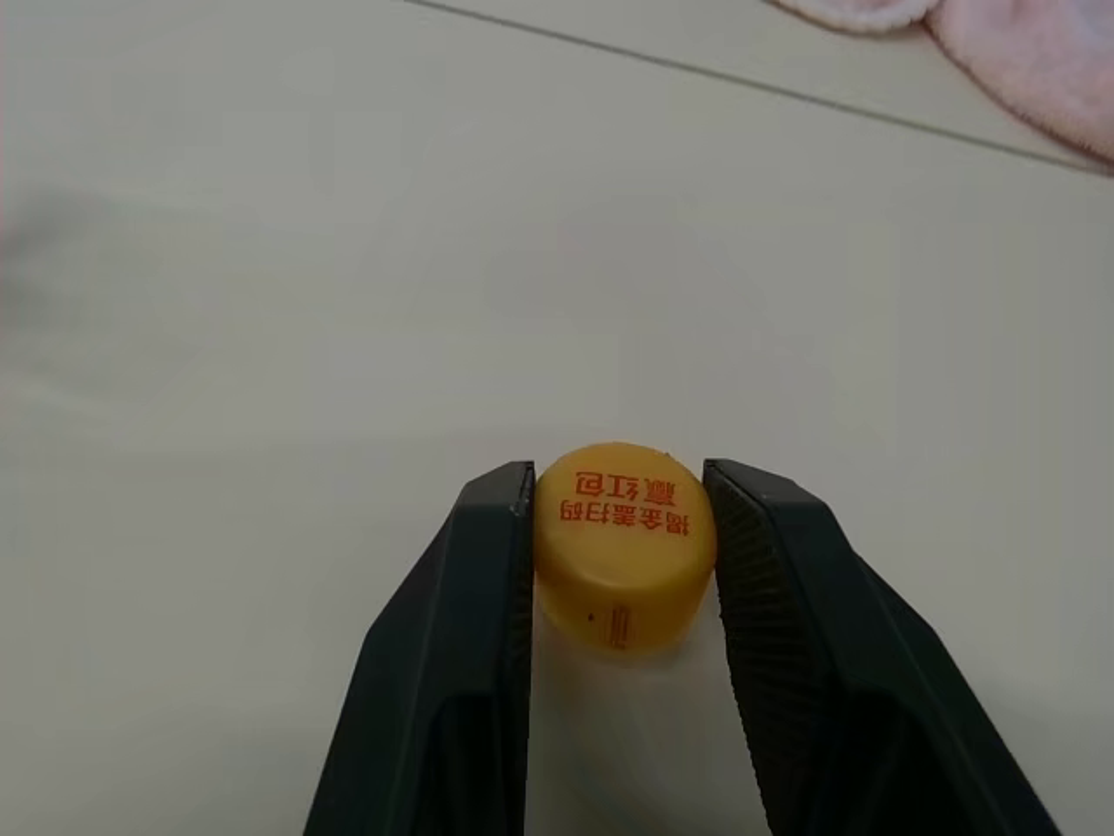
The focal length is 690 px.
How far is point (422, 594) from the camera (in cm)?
6.8
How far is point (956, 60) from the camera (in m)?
0.257
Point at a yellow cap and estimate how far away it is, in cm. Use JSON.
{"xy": [624, 530], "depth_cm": 8.8}
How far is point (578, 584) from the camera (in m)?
0.085
